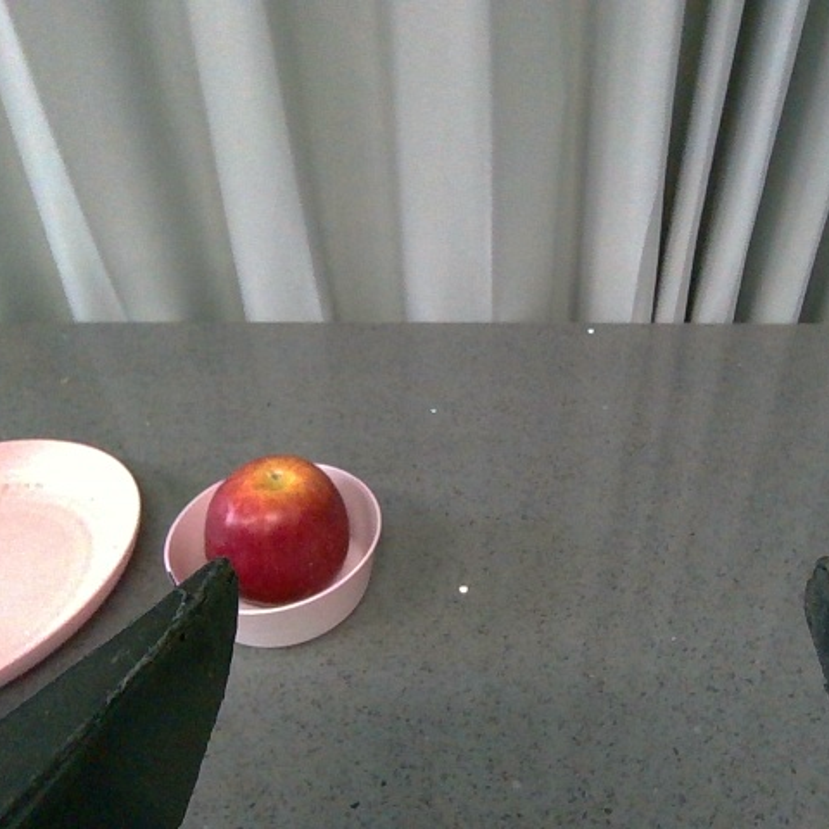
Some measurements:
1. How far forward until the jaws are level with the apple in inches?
Looks like 7.9 inches.
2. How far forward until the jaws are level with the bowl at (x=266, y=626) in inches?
Looks like 6.9 inches.
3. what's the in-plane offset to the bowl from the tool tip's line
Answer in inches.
Jog 4.3 inches to the left and 7.7 inches down.
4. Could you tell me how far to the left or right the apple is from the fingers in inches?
Roughly 4.1 inches to the left.
